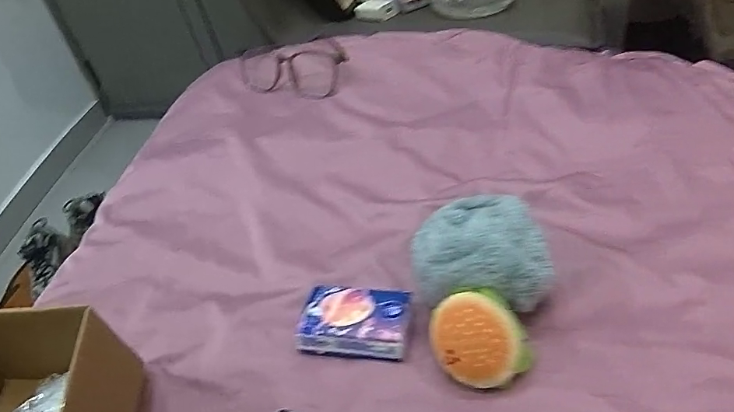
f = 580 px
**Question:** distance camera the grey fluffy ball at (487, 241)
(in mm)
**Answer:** 330 millimetres from the camera.

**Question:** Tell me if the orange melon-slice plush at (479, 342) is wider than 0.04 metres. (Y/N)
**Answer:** Y

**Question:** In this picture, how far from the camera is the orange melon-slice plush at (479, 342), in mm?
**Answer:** Approximately 323 millimetres.

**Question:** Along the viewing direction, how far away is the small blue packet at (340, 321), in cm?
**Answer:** The small blue packet at (340, 321) sits about 38.3 centimetres away.

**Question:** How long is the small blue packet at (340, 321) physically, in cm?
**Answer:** About 7.2 centimetres, I think.

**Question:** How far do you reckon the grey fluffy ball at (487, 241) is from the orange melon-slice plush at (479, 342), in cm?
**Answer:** About 5.9 centimetres, straight-line.

